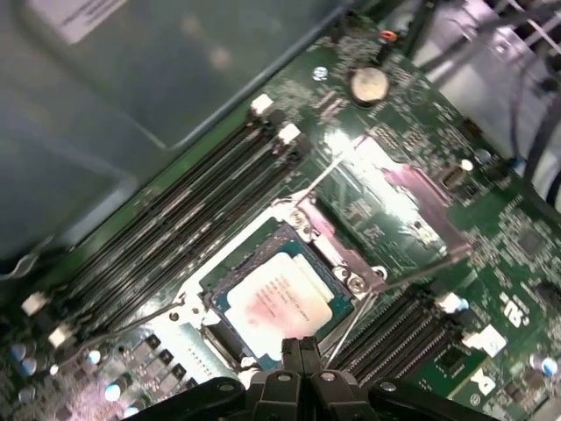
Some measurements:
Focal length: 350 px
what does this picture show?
A wrist camera view of a green motherboard in a metal chassis, with the CPU exposed, its load plate open, memory slots either side and a black gripper at the bottom edge.
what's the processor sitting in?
The processor is sitting in the socket on the green circuit board.
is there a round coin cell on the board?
Yes, there's a round coin cell near the top of the board.
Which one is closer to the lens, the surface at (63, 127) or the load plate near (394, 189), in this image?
surface at (63, 127)
